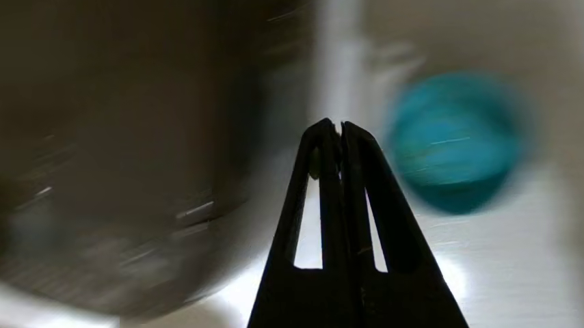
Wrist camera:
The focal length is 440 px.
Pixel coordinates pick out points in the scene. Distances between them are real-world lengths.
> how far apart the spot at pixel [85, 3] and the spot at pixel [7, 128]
The distance of the spot at pixel [85, 3] from the spot at pixel [7, 128] is about 9.7 centimeters.
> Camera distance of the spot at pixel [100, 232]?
The camera's distance to the spot at pixel [100, 232] comes out to 27.8 centimeters.
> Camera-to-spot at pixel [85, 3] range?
The depth of the spot at pixel [85, 3] is 25.4 centimeters.
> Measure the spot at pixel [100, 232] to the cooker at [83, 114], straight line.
The spot at pixel [100, 232] and the cooker at [83, 114] are 7.4 centimeters apart.
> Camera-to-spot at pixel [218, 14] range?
Seen from the camera, the spot at pixel [218, 14] lies at a depth of 24.7 centimeters.
